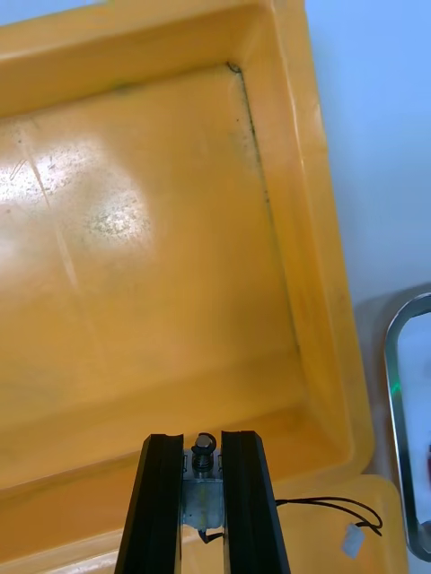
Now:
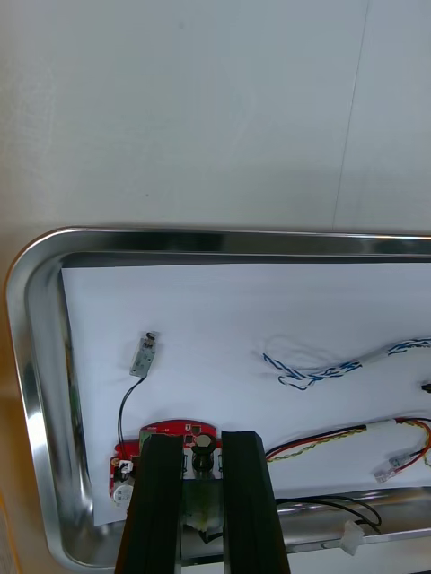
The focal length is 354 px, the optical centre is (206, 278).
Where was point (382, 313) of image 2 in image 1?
out of view
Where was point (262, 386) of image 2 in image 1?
out of view
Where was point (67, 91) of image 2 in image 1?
[384, 214]
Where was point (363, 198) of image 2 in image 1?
out of view
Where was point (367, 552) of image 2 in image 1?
out of view
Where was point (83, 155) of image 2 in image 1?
[395, 248]
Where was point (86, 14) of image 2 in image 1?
[392, 169]
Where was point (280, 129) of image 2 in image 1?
out of view
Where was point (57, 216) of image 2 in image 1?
[381, 291]
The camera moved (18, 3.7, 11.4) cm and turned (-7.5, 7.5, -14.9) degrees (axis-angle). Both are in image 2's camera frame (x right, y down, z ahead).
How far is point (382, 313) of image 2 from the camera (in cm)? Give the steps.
Match in image 1: out of view, so can't triangulate
Depth ~ 23.7 cm
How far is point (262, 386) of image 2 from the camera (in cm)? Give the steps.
Match in image 1: out of view, so can't triangulate
Depth ~ 24.5 cm
